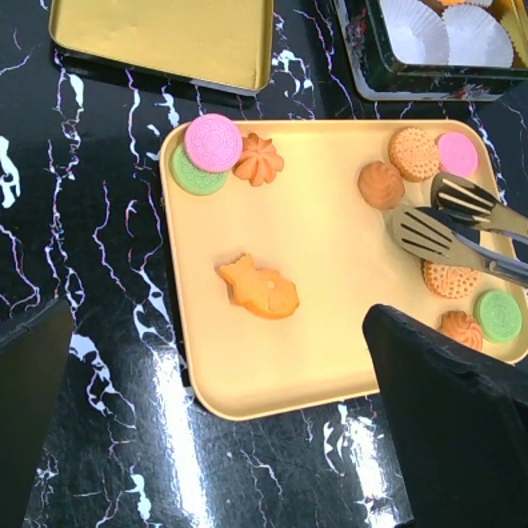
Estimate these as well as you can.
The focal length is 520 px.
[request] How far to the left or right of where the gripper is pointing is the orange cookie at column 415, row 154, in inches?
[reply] right by 6.5 inches
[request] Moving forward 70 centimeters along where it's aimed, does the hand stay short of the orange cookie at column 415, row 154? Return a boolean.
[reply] false
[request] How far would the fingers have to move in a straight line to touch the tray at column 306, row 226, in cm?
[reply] about 27.6 centimeters
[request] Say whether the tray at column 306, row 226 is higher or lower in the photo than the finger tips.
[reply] higher
